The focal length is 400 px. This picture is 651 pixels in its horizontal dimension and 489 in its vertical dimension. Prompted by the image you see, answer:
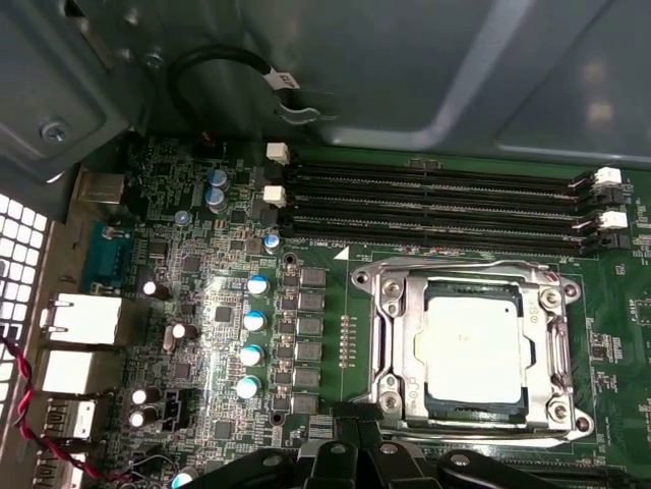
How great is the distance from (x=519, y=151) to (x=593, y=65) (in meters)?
0.057

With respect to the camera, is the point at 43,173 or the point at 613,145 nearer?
the point at 43,173

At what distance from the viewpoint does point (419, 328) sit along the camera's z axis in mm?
167

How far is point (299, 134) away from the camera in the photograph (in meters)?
0.188

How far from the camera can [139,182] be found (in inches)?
7.27

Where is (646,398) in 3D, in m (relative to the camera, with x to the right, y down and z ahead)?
(0.138, 0.063, 0.170)

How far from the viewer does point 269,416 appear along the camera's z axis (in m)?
0.163

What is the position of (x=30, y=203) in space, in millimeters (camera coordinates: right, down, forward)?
(-98, -16, 132)

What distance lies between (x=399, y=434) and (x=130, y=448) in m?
0.107

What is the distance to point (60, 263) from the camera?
147 millimetres

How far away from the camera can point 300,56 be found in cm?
14.3

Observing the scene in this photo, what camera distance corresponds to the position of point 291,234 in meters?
0.176

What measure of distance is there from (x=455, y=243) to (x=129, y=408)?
153mm

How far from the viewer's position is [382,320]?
0.556 ft

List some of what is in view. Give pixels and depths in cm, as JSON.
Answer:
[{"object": "cpu cover", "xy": [463, 273], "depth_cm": 17.8}]

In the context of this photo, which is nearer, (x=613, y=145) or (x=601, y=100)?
(x=601, y=100)

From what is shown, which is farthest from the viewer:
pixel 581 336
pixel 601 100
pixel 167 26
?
pixel 581 336

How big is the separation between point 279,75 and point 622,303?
178 mm
